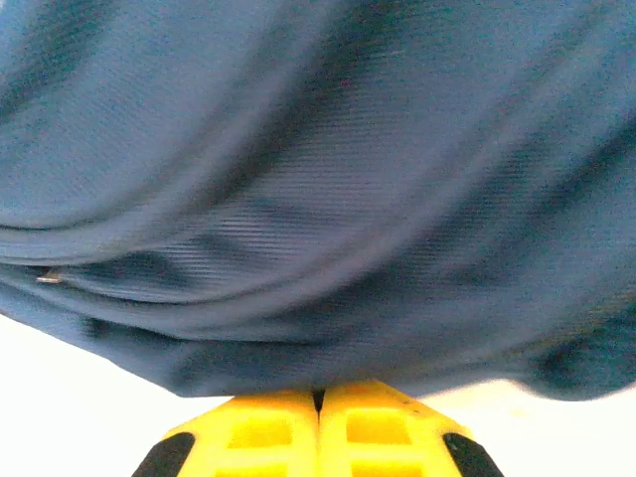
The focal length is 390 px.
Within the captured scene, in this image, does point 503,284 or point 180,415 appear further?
point 180,415

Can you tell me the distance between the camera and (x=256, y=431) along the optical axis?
72 millimetres

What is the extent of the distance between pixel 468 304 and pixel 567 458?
8.3cm

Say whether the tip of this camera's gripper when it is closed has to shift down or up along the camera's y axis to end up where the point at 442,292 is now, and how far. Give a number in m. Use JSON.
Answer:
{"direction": "up", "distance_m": 0.023}

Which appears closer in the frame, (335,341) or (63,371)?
(335,341)

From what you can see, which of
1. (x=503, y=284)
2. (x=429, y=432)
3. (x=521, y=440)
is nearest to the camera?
(x=429, y=432)

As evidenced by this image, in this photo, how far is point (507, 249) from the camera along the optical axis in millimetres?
95

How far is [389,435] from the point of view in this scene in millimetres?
72

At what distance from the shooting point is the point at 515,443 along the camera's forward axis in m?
0.133

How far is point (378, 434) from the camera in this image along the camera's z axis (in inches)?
2.85

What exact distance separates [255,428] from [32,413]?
0.414 feet

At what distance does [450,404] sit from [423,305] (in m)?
0.058

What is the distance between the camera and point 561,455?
0.431 ft

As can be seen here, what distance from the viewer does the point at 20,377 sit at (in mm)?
148

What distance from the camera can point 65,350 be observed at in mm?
147

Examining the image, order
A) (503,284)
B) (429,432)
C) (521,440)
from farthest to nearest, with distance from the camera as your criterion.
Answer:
(521,440), (503,284), (429,432)

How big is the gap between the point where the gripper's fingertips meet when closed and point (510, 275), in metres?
0.054

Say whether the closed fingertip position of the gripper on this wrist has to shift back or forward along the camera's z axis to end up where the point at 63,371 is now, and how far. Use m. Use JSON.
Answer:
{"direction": "forward", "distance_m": 0.053}

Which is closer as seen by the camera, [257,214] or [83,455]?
[257,214]

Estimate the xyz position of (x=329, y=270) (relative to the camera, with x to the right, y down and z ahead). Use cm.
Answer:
(0.3, 0.7, 9.7)

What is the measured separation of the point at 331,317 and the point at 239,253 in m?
0.030

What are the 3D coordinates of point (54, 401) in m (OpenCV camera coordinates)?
(-0.100, 0.060, 0.146)

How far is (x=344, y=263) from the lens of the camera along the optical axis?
9.7 cm

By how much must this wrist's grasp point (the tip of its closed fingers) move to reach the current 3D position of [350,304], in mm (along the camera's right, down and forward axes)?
(8, -19, 10)

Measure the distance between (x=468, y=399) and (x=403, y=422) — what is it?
7.9 cm

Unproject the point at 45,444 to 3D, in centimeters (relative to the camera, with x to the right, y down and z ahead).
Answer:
(-10.1, 7.5, 14.3)
